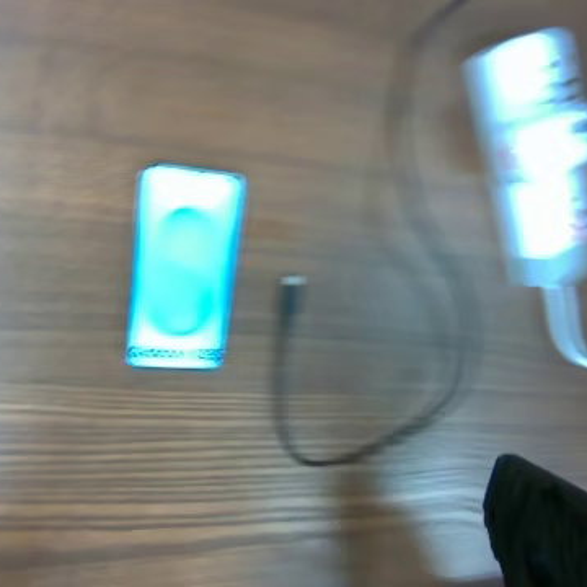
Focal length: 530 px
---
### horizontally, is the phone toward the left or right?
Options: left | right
left

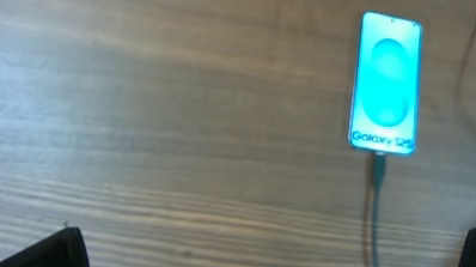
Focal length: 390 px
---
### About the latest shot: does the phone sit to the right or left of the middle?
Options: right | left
right

